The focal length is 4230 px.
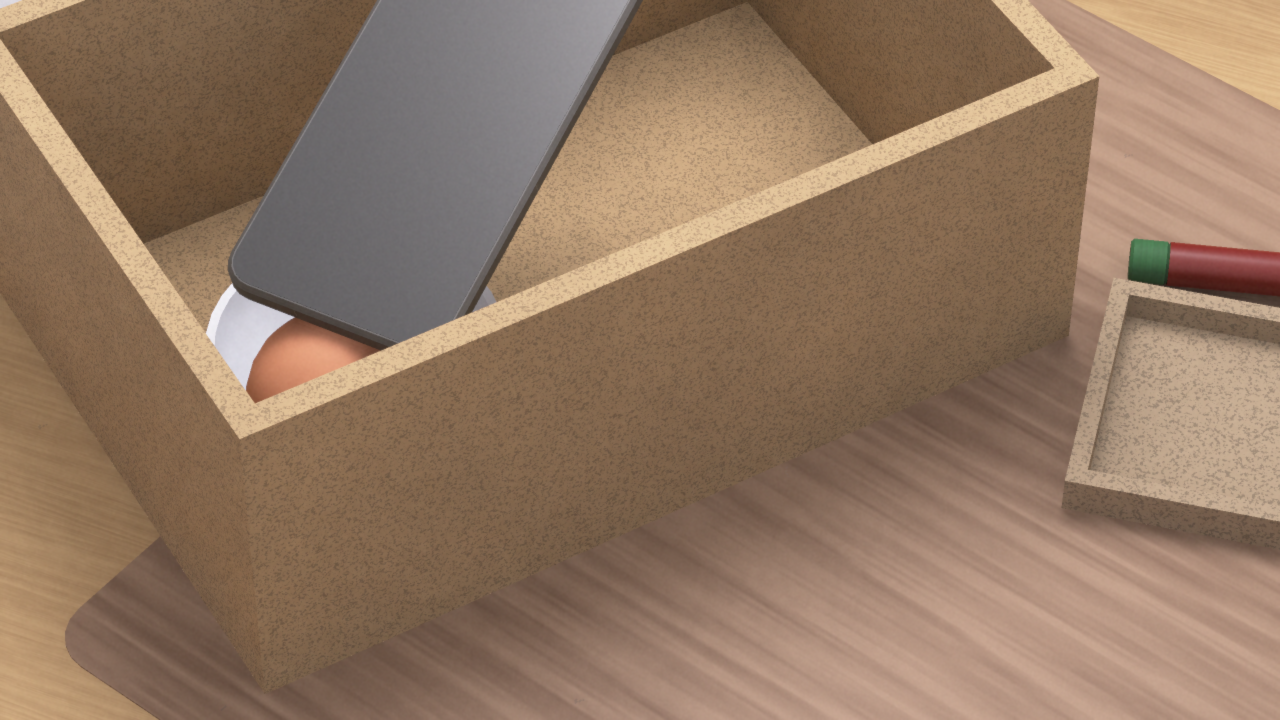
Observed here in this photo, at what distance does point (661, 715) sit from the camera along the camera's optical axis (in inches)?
51.29

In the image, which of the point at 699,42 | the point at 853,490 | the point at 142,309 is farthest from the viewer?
the point at 699,42

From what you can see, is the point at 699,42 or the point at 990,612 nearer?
the point at 990,612

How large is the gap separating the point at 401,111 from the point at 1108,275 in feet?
0.856

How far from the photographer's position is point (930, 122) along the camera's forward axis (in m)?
1.307

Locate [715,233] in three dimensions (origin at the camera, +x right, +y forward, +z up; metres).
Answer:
(0.023, 1.275, 0.038)

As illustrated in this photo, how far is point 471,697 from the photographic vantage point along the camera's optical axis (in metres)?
1.307

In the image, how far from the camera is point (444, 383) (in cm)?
125.1

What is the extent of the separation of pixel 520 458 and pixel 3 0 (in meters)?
1.352

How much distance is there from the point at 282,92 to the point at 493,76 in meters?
0.119

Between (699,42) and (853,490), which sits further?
(699,42)

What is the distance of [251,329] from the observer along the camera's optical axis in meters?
1.389

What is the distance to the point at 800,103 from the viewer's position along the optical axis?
147.9 cm

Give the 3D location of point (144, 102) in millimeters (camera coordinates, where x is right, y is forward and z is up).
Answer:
(-163, 1387, 84)

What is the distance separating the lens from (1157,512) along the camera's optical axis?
135.0 cm

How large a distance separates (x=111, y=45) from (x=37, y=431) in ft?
0.422

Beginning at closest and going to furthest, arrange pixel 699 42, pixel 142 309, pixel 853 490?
pixel 142 309 → pixel 853 490 → pixel 699 42

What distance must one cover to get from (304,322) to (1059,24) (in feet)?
1.135

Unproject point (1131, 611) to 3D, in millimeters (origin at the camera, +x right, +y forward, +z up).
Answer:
(155, 1331, -79)

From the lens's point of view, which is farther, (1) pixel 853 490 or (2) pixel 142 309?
(1) pixel 853 490

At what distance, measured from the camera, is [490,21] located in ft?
4.381

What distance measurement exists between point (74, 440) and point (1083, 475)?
0.327m

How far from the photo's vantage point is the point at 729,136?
4.817ft
